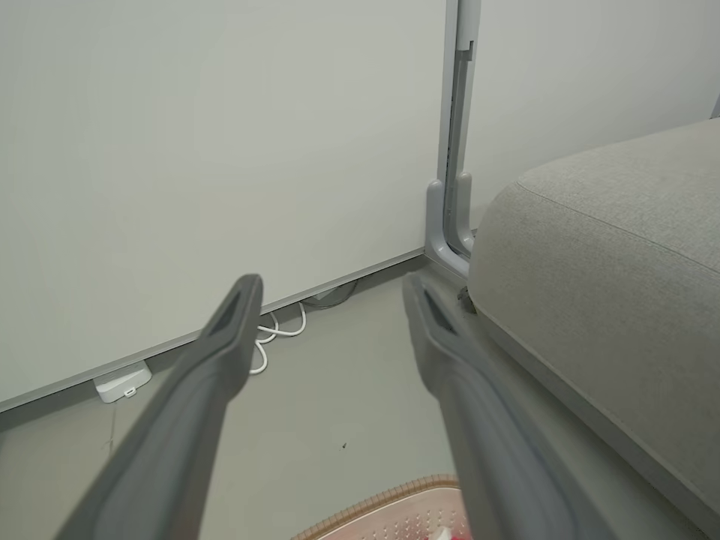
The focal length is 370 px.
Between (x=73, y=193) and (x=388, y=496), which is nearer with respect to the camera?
(x=388, y=496)

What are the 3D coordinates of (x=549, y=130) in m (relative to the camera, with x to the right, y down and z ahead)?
(0.466, -0.345, 0.902)

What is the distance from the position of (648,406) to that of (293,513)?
0.461 meters

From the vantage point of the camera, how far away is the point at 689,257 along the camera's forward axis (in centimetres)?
36.3

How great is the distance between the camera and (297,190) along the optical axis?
661 mm

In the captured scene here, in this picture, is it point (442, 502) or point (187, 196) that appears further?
point (187, 196)

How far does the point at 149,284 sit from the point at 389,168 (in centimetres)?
49.6

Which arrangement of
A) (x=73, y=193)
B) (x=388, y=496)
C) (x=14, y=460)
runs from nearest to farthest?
1. (x=388, y=496)
2. (x=73, y=193)
3. (x=14, y=460)

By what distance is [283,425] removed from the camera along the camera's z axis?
0.619 metres

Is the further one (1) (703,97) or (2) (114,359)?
(1) (703,97)

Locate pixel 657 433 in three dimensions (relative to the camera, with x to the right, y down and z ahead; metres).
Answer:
(0.327, 0.179, 0.407)

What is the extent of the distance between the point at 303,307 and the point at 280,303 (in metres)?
0.085

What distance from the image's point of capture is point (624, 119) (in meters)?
1.018

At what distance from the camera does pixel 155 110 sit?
495 millimetres

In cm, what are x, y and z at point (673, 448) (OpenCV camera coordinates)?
(33.4, 19.0, 39.3)

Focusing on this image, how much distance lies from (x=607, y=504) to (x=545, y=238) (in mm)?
364

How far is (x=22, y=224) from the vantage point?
1.582 feet

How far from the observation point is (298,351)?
751 millimetres

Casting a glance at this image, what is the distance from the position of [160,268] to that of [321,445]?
396mm

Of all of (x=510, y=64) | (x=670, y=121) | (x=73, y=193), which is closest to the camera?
(x=73, y=193)

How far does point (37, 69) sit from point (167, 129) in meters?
0.161

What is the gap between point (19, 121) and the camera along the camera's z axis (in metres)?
0.426

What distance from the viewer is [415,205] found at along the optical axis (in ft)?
2.690
